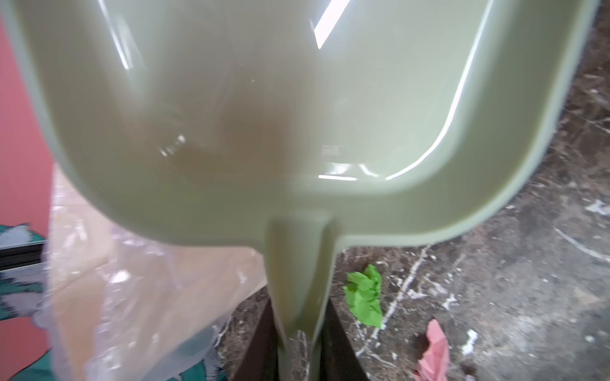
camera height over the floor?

32.0 cm

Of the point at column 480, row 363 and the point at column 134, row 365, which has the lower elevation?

the point at column 480, row 363

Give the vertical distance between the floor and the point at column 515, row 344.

0.0 cm

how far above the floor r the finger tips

24.2 cm

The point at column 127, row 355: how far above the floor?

25.6 cm

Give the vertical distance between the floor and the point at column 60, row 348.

26.8 cm

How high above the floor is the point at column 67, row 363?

26.6 cm

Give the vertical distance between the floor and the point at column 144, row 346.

24.4 cm

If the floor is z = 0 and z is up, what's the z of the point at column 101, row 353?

26.9 cm

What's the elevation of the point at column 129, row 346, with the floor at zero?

25.5 cm

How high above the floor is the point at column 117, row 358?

26.1 cm

